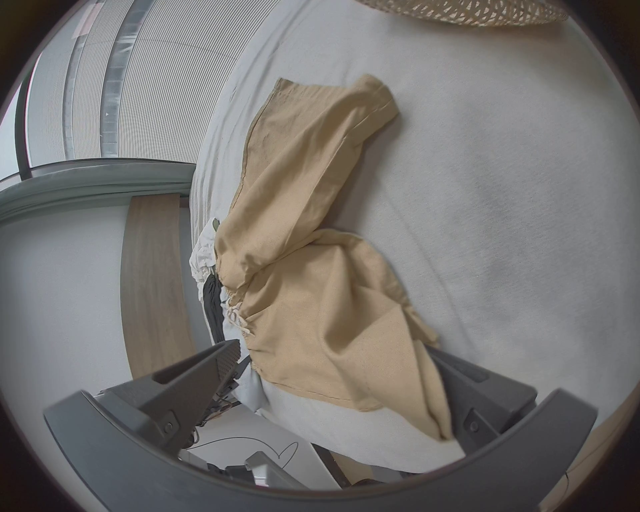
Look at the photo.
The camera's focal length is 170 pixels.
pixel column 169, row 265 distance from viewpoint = 32.9 inches.
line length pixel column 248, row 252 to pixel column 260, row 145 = 6.8 inches.
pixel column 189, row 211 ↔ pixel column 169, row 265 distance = 19.9 inches.
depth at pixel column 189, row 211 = 44.1 inches.
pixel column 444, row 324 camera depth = 4.0 inches.
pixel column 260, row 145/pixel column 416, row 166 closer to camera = Pixel column 416, row 166.
